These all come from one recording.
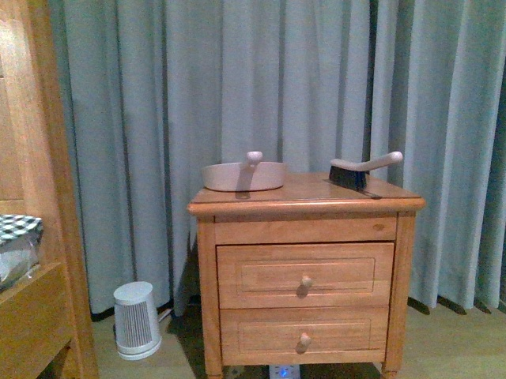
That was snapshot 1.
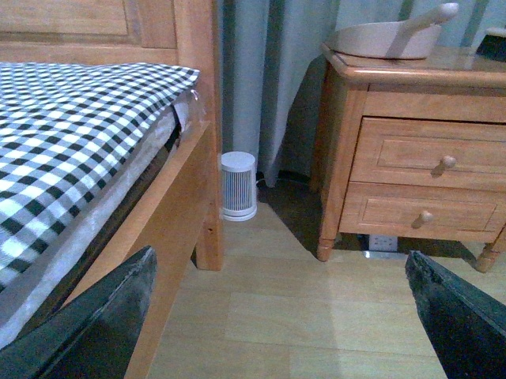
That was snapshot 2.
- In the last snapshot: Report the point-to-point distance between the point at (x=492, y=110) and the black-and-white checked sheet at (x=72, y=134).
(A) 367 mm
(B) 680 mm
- B
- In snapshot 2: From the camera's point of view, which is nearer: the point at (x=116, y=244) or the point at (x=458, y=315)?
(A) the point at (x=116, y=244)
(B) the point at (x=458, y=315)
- B
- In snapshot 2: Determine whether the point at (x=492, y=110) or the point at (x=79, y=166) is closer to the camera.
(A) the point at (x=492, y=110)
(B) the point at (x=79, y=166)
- B
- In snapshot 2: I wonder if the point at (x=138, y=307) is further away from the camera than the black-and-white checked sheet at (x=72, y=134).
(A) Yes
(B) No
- B
